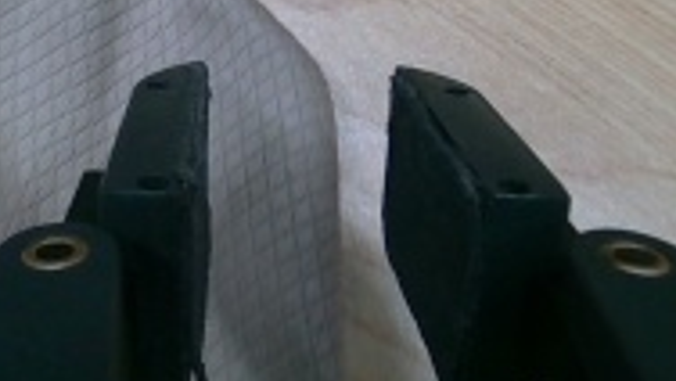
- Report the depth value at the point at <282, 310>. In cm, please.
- roughly 11.7cm
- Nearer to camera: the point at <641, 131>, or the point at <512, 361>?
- the point at <512, 361>
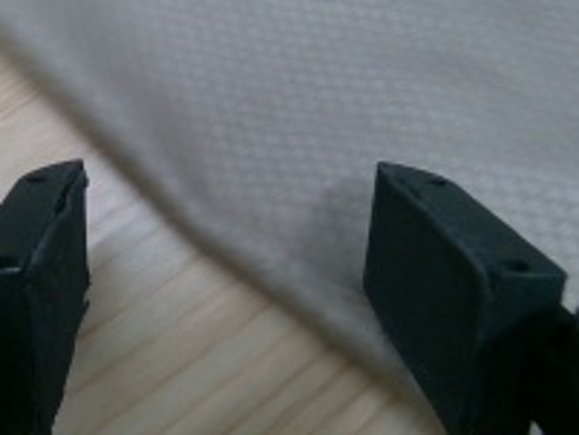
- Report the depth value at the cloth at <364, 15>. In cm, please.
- roughly 13.5cm
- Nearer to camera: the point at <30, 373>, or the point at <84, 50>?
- the point at <30, 373>
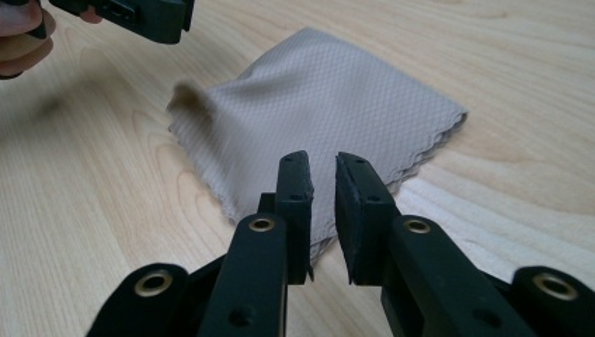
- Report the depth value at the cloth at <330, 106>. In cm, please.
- roughly 17.6cm
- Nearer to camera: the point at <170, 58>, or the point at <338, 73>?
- the point at <338, 73>
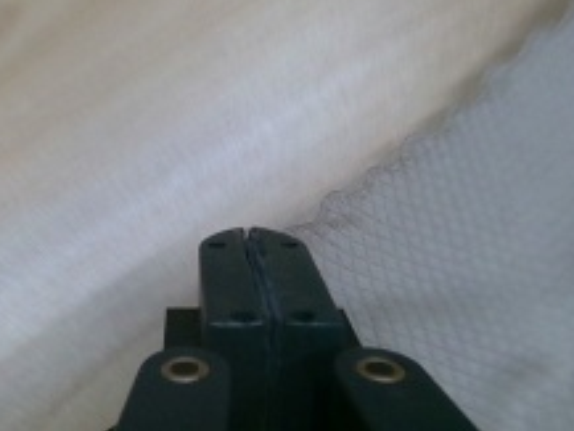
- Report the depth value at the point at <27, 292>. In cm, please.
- roughly 12.4cm
